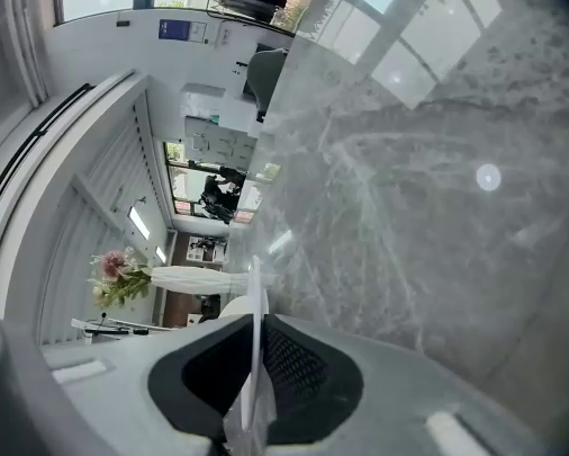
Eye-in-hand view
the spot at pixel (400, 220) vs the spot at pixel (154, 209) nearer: the spot at pixel (400, 220)
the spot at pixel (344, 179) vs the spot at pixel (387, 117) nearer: the spot at pixel (387, 117)
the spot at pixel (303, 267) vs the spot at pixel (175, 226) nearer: the spot at pixel (303, 267)
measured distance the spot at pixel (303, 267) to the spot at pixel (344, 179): 71 mm
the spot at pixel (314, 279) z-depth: 115 mm
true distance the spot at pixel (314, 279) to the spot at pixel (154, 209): 5315 mm
